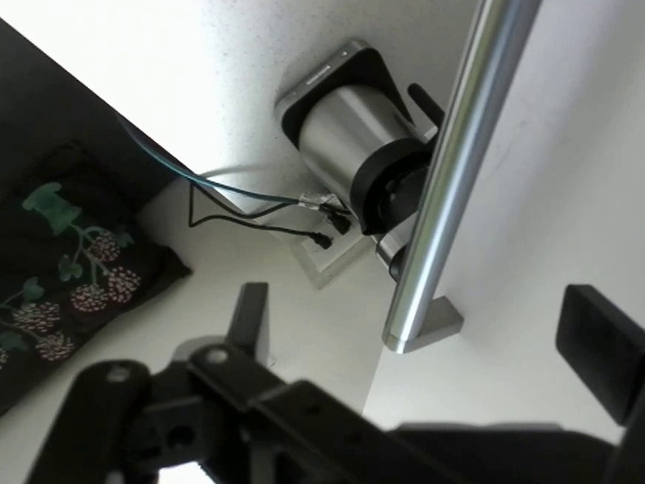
What is the Euclidean distance between the metal bar handle at pixel (464, 155) and the spot at (28, 323)?
A) 107.3 centimeters
B) 50.5 centimeters
=> A)
Find the depth of the metal bar handle at pixel (464, 155).
A) 76.3 centimeters
B) 8.4 centimeters
C) 36.6 centimeters
D) 17.6 centimeters
=> D)
Tell me the distance between the spot at (133, 227) and the spot at (186, 457).
A) 204.8 centimeters
B) 53.8 centimeters
C) 105.0 centimeters
=> C)
From where this photo was taken, how far away is the spot at (247, 192)?
A) 156.2 centimeters
B) 82.9 centimeters
=> B)
From the camera's point of view, how much farther is the spot at (28, 323) than the spot at (416, 187)?
A) 86.8 centimeters
B) 40.1 centimeters
C) 187.8 centimeters
D) 406.5 centimeters
=> B)
Give me the direct distance from the spot at (295, 363) to the spot at (416, 187).
A) 146.1 centimeters
B) 76.9 centimeters
C) 40.5 centimeters
D) 277.6 centimeters
=> C)
